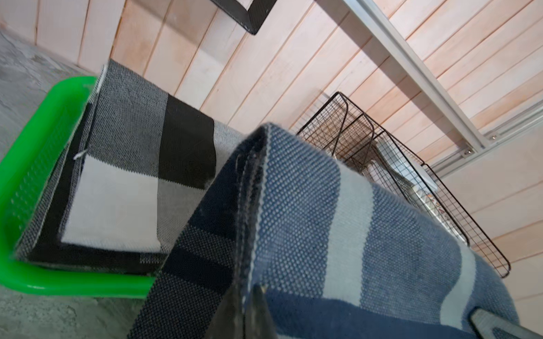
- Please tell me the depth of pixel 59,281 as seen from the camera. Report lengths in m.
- 0.161 meters
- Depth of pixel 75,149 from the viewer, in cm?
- 21.1 centimeters
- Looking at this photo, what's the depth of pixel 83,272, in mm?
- 175 millimeters
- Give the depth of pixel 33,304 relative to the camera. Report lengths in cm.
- 20.4 centimeters
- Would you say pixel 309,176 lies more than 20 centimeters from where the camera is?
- no
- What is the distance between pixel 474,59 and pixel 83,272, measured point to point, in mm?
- 787 millimeters
